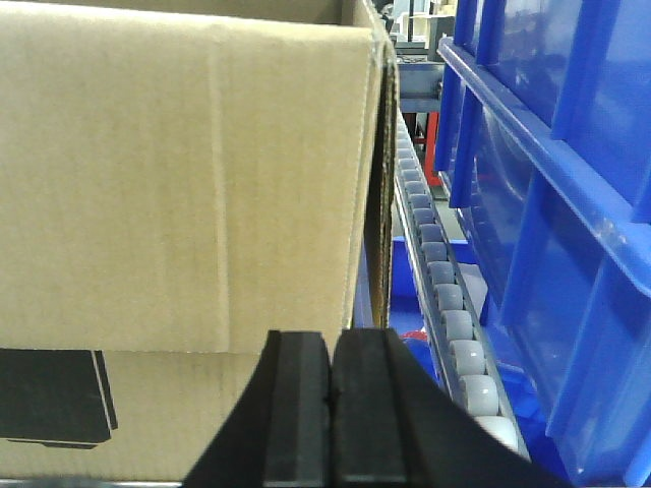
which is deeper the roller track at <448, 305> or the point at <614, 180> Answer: The roller track at <448, 305>
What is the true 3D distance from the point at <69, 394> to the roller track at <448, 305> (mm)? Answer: Approx. 326 mm
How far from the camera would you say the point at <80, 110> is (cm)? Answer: Approx. 15.9 cm
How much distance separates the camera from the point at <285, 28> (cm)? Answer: Approx. 15.0 cm
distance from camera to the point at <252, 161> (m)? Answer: Approx. 0.167 m
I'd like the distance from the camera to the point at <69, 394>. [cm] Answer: Approx. 24.3 cm
